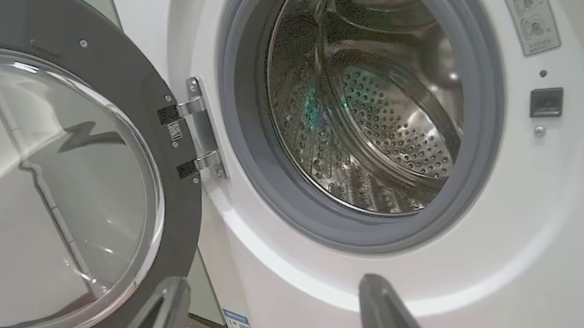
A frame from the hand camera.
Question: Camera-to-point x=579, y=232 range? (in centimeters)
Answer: 35.5 centimeters.

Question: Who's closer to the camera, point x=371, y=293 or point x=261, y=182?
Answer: Point x=371, y=293.

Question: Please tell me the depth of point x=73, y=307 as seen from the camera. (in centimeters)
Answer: 46.0 centimeters.

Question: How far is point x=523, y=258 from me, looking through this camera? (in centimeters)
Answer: 39.7 centimeters.

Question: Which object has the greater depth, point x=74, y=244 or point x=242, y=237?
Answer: Point x=242, y=237.

